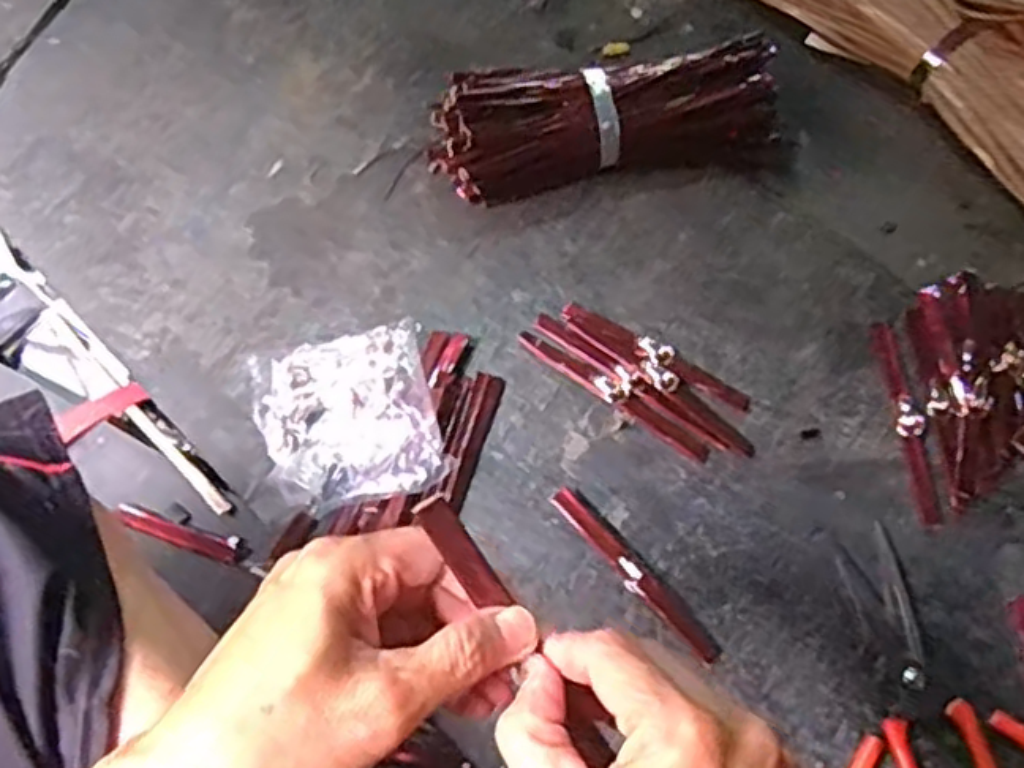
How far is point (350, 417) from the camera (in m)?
0.58
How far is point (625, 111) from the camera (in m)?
0.63
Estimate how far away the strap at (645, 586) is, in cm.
56.5
